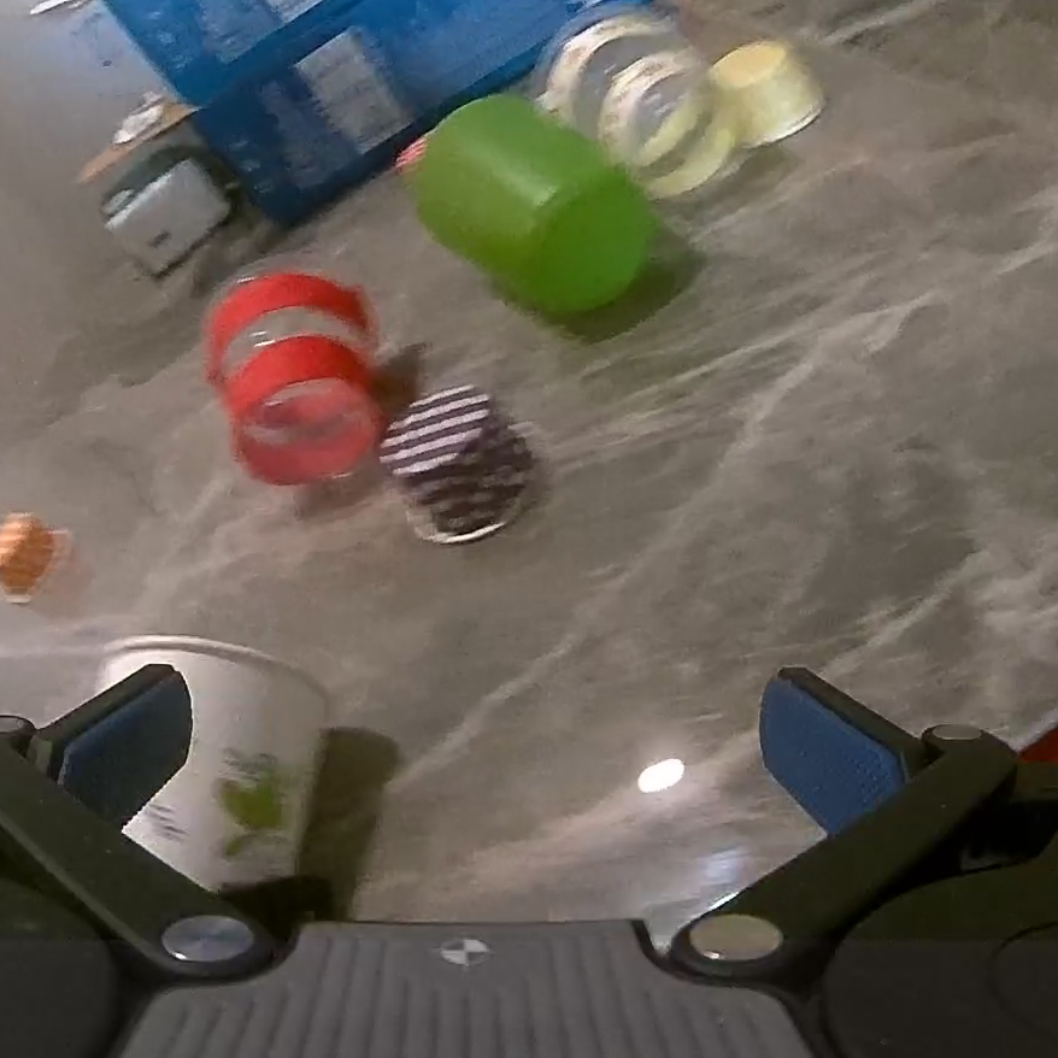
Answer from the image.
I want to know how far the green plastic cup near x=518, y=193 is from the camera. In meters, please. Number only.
0.311
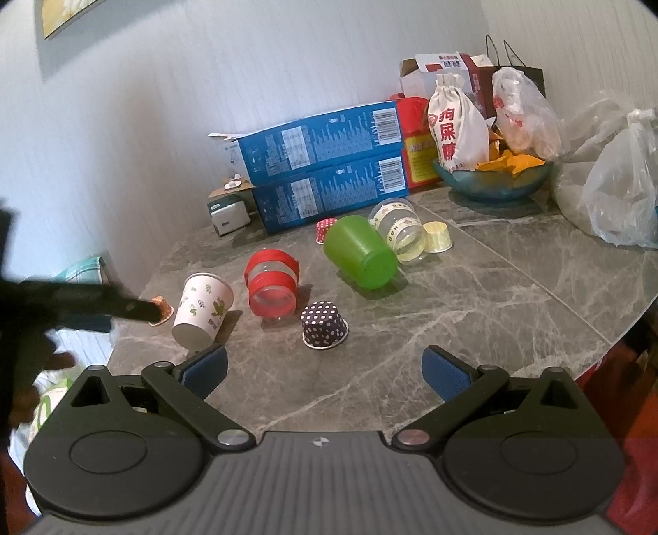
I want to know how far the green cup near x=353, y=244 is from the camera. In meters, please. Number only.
0.359
